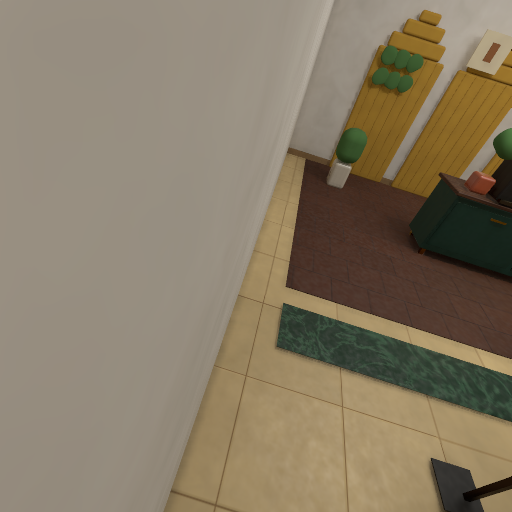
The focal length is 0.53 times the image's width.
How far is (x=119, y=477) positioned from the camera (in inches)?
7.43

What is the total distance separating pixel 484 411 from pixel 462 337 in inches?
26.18

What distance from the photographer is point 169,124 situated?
96 mm

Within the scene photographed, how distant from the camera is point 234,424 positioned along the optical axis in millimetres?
1455

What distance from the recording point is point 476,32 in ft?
12.201

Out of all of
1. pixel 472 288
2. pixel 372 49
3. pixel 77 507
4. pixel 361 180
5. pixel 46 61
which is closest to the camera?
pixel 46 61

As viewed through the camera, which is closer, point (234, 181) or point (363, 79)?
point (234, 181)

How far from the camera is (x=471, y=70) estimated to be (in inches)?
152.71

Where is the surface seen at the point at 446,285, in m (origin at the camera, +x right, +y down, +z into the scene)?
(1.990, 0.308, 2.951)

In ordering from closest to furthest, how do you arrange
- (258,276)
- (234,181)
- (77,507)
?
(77,507), (234,181), (258,276)

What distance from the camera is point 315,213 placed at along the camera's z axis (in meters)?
3.479

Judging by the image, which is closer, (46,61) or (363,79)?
(46,61)

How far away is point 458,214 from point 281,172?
2.329m

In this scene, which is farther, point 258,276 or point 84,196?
point 258,276

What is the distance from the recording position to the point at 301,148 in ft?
16.360

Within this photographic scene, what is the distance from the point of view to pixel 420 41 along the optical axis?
3.804 m

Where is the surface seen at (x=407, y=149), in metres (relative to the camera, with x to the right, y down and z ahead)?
(2.509, -1.764, 4.680)

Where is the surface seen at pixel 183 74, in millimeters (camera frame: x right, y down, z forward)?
(-24, -61, 95)

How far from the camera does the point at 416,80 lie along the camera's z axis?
4.053 metres

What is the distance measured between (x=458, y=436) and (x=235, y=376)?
139.8cm

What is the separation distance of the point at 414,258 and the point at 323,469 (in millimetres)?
2562

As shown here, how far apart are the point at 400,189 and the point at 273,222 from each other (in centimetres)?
313.4

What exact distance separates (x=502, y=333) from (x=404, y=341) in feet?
3.731
